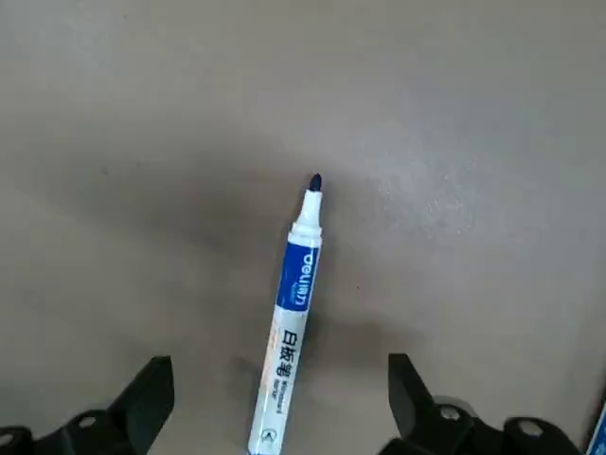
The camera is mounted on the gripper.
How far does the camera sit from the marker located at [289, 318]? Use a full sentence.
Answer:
The distance from the camera to the marker located at [289, 318] is 158mm.
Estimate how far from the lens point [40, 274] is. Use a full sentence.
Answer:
Relative to the camera, point [40, 274] sits at a depth of 172mm.
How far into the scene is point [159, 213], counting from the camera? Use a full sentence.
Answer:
By my estimate, point [159, 213] is 166mm from the camera.
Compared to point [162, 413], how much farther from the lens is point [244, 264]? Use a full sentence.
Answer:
The distance from the camera to point [244, 264] minus the distance to point [162, 413] comes out to 36mm.
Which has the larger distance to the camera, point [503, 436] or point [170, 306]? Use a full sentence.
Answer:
Between point [503, 436] and point [170, 306], the one lying at greater depth is point [170, 306].
